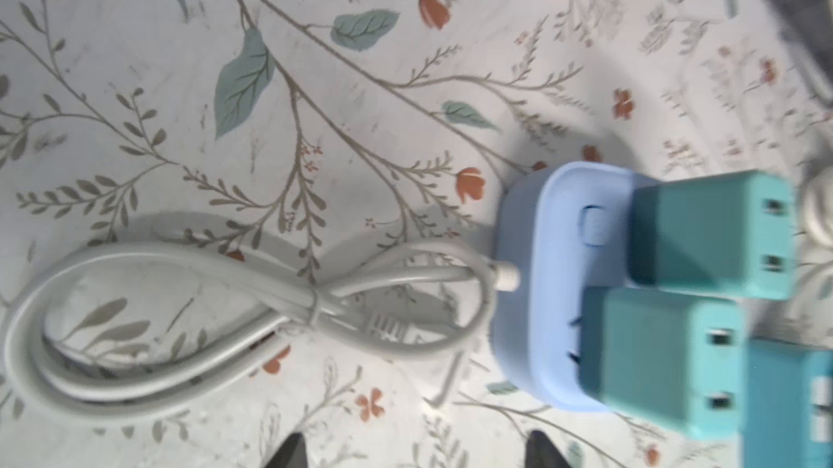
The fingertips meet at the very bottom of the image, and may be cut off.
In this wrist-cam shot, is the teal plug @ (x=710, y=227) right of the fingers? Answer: yep
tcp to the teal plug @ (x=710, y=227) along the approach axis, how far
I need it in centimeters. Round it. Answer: 6 centimeters
